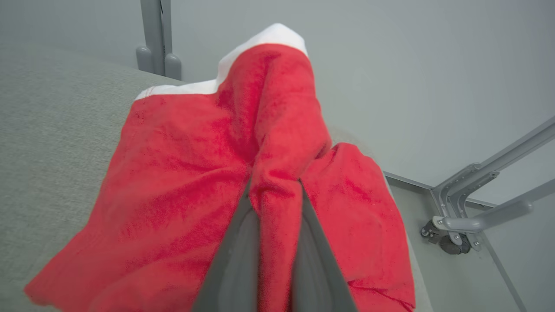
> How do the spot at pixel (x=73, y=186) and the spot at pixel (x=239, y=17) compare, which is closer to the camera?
spot at pixel (x=73, y=186)
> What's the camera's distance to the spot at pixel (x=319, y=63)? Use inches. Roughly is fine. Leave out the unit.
21
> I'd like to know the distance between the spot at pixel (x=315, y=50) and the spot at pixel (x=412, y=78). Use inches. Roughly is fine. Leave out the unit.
11
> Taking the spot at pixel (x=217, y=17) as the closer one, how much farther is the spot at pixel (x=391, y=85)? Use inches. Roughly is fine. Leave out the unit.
4
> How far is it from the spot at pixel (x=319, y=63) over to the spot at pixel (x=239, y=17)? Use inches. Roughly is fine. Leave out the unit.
8
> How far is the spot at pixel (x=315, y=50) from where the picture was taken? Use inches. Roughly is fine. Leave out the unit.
20
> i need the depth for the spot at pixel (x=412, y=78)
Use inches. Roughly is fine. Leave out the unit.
22
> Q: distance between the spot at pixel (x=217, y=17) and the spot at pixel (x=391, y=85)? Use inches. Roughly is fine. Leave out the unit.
18
